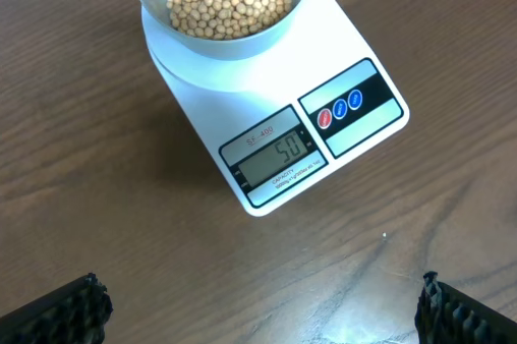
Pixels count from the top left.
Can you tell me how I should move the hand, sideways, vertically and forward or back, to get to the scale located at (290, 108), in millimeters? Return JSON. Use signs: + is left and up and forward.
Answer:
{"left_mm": -20, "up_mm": 12, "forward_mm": 185}
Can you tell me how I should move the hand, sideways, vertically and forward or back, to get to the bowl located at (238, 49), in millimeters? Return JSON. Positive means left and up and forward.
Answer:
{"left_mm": 17, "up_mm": 56, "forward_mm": 161}
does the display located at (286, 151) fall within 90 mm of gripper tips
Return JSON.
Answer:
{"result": false}
